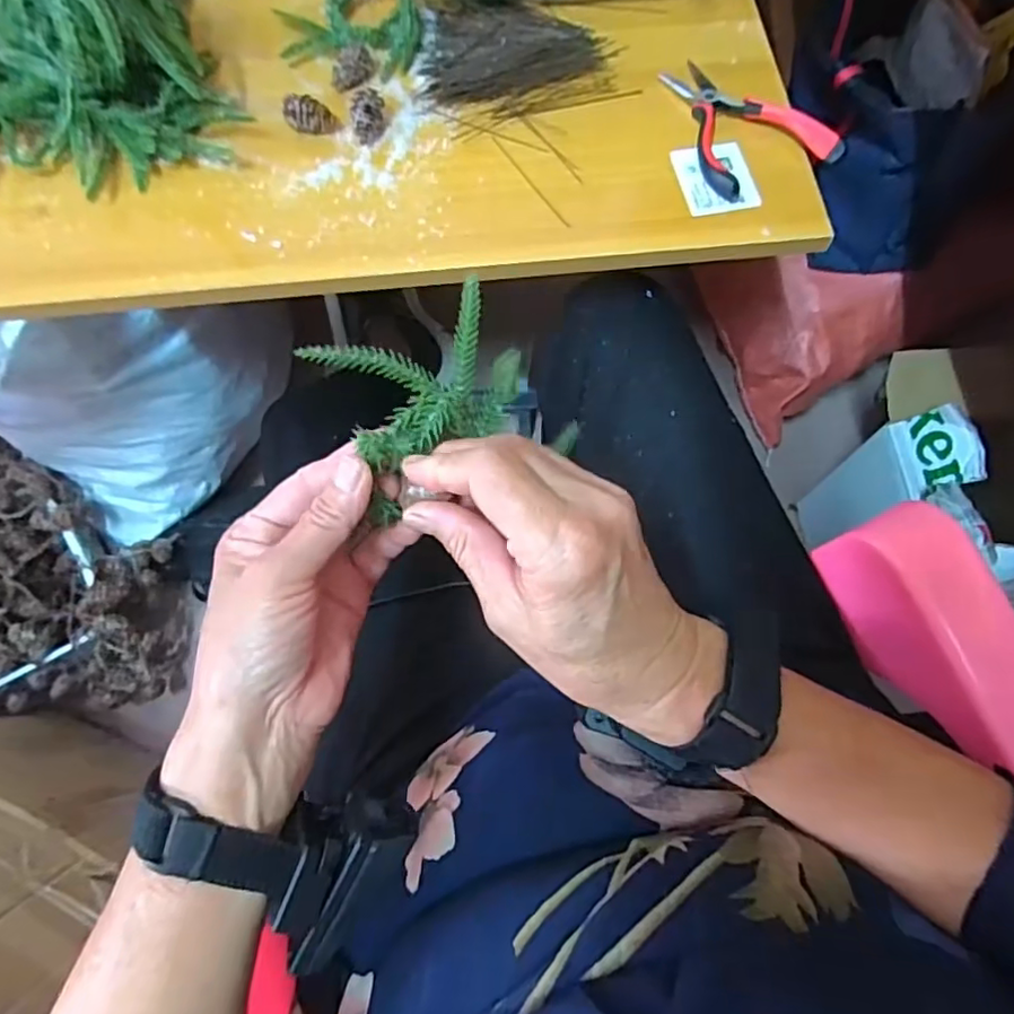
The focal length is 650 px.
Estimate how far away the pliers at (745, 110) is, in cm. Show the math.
Opposite edges: (670, 74), (726, 201)
Physical size across the view ≈ 9.7 cm
Size in pixels = √((726 − 670)² + (201 − 74)²) = 139 px
Depth = focal length × physical size ÷ size in pixels = 650 × 9.7 ÷ 139 = 45.4 cm
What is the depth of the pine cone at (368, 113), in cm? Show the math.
Opposite edges: (364, 87), (371, 145)
Physical size across the view ≈ 4.1 cm
Size in pixels = √((371 − 364)² + (145 − 87)²) = 58 px
Depth = focal length × physical size ÷ size in pixels = 650 × 4.1 ÷ 58 = 45.9 cm
